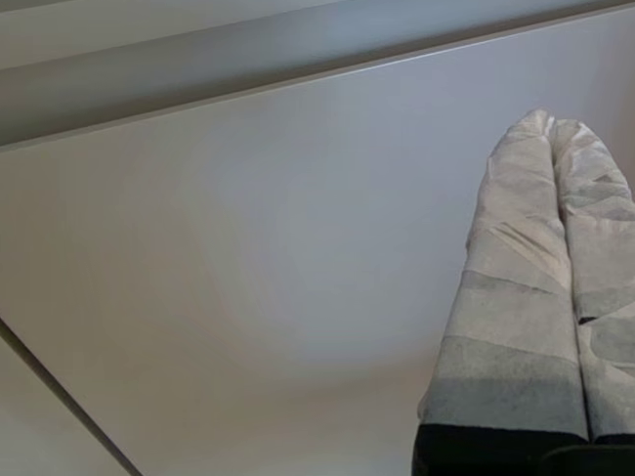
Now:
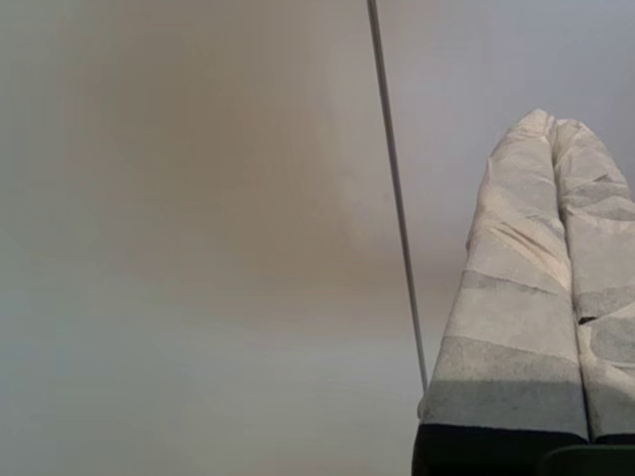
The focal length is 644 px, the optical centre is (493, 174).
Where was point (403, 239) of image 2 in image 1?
[100, 455]
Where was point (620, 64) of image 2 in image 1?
[309, 199]
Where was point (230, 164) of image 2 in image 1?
out of view
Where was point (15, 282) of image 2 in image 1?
out of view
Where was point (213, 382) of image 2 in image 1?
out of view
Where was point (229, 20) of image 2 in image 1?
out of view
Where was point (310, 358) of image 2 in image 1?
out of view
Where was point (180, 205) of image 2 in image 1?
out of view
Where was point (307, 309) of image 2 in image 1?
out of view
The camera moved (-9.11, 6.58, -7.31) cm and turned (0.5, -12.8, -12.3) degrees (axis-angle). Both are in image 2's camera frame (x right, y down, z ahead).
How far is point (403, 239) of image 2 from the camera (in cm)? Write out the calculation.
Same point in image 1: (100, 455)
Lens distortion: small
With the camera's turn undone = (100, 455) rotated by (-0.5, 12.8, 12.3) degrees = (231, 365)
Shift in x = 231 - 403 = -172 px
Pixels from centre = 231 - 493 = -262 px
Depth = (focal length * move right - pixels from centre * move ahead) / shift = (644 * (-9.11) - (-262) * (-7.31)) / (-172) = (-5866.84 - 1915.22) / (-172) = -7782.06 / (-172) = 45.2 cm
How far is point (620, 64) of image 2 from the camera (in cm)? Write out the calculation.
Same point in image 1: (309, 199)
Lens distortion: small
With the camera's turn undone = (309, 199) rotated by (-0.5, 12.8, 12.3) degrees = (455, 180)
Shift in x = 455 - 620 = -165 px
Pixels from centre = 455 - 493 = -38 px
Depth = (focal length * move right - pixels from centre * move ahead) / shift = (644 * (-9.11) - (-38) * (-7.31)) / (-165) = (-5866.84 - 277.78) / (-165) = -6144.62 / (-165) = 37.2 cm
